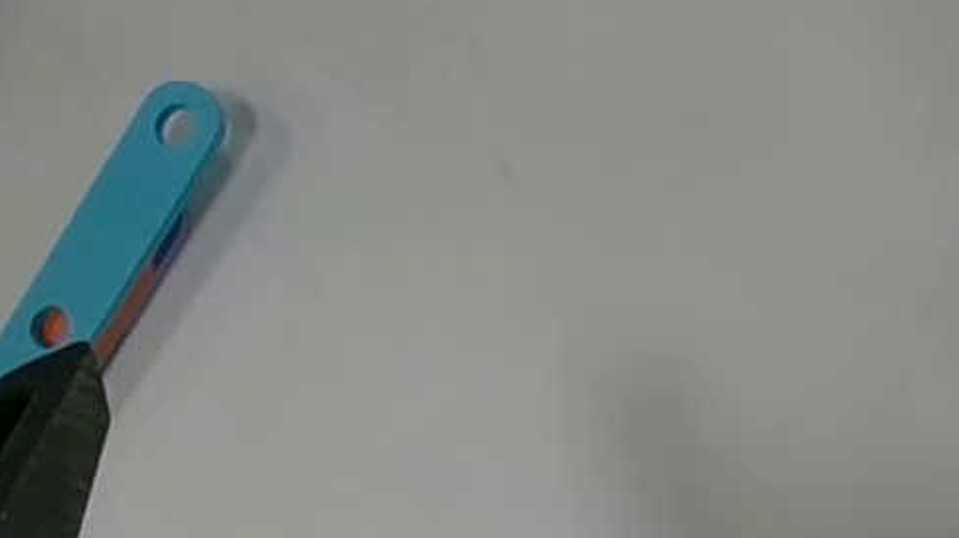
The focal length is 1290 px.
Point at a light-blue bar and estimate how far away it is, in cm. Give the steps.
Pixel: (113, 224)
Edge pixels: (48, 259), (138, 317)
Apparent span = √((138 − 48)² + (317 − 259)²) = 107 px
Actual span ≈ 2.2 cm
Depth = focal length × actual span ÷ apparent span = 1290 × 2.2 ÷ 107 = 26.5 cm
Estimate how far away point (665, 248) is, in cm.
25.1
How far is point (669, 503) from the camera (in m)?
0.242
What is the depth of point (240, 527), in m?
0.263
